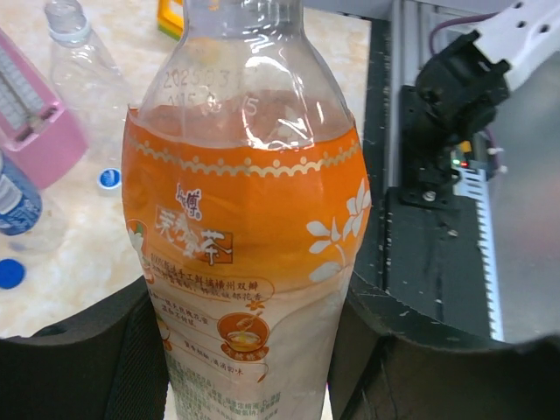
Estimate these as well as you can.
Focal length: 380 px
How far is the small pale cap at x=108, y=178 from me, looking through this camera (inches)?
17.0 inches.

In terms of distance from the camera, does the point at x=401, y=175 exceed the orange-tinted bottle at x=249, y=219? Answer yes or no.
Yes.

Do you think the point at x=500, y=149 or the dark blue cap at x=8, y=273 is closer to the camera?
The dark blue cap at x=8, y=273.

Now determine: the point at x=149, y=164 or the pink metronome at x=4, y=87, which is farther from the camera?
The pink metronome at x=4, y=87.

What's the camera depth reading for the point at x=458, y=58 (inches)?
15.9 inches.

For the point at x=353, y=45 and the point at x=249, y=71, which is farther from the camera?
The point at x=353, y=45.

